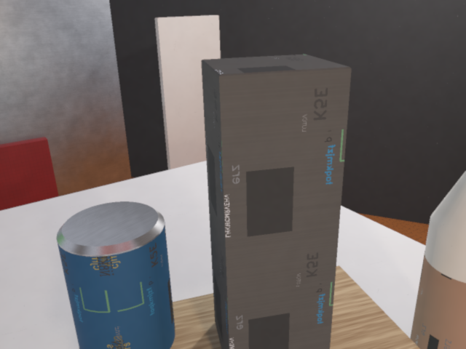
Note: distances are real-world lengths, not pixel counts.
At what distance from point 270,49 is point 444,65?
0.924m

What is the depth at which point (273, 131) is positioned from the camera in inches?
9.23

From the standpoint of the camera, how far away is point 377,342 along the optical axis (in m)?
0.334

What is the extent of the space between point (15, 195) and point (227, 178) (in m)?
1.748

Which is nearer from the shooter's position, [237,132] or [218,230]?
[237,132]

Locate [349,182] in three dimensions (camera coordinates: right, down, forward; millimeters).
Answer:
(702, 50, 2550)

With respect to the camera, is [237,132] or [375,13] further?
[375,13]

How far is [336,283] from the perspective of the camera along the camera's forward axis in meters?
0.406

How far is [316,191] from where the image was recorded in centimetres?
25.4

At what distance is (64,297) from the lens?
59.0cm

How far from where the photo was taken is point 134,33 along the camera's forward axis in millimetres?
2790

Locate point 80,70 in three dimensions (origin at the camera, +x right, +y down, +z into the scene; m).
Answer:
(-0.636, -0.432, 1.768)

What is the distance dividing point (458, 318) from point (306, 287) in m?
0.181

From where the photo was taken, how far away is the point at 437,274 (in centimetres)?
37.5

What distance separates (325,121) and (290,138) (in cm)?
2.2

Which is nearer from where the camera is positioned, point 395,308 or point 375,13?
point 395,308

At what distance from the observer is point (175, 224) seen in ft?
2.557
